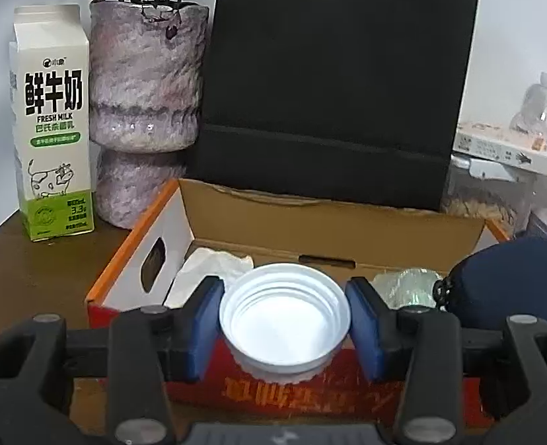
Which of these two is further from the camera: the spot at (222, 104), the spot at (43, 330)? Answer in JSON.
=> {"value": "spot at (222, 104)"}
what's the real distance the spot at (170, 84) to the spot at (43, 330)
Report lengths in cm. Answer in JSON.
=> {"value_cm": 39.8}
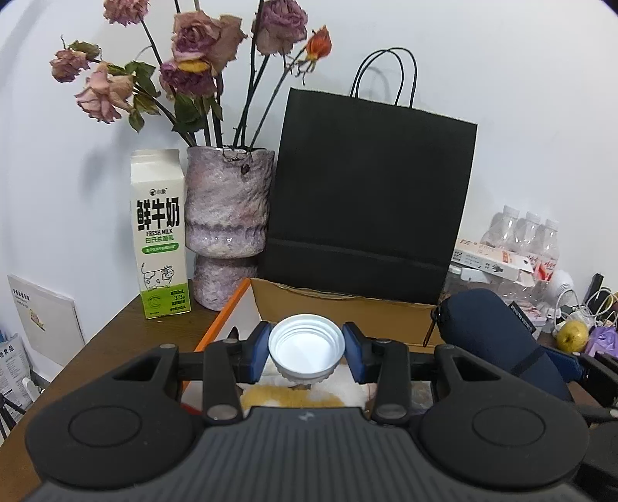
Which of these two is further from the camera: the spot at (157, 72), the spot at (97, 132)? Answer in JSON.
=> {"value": "spot at (97, 132)"}
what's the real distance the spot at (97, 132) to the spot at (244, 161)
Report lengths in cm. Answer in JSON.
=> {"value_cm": 39.5}
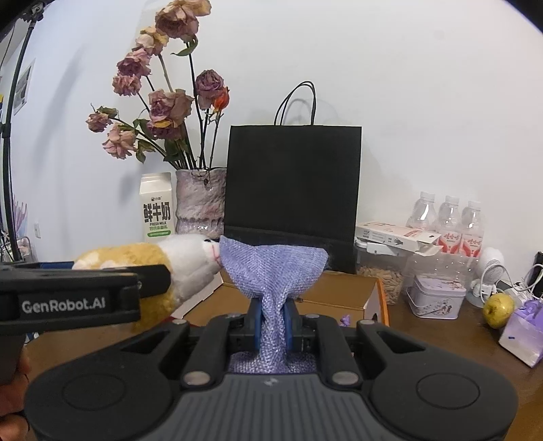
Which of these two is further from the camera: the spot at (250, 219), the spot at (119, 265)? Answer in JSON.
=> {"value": "spot at (250, 219)"}
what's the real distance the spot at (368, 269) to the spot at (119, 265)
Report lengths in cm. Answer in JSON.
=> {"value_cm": 41.9}
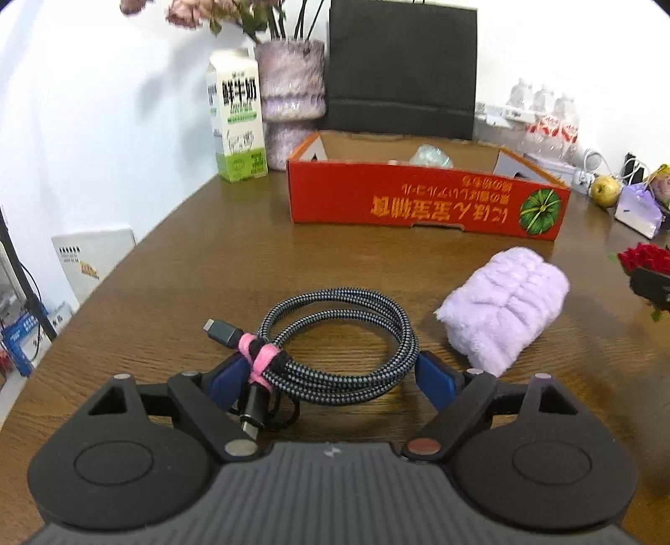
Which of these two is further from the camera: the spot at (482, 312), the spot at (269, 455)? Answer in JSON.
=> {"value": "spot at (482, 312)"}
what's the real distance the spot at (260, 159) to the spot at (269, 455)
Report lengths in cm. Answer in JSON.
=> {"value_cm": 51.6}
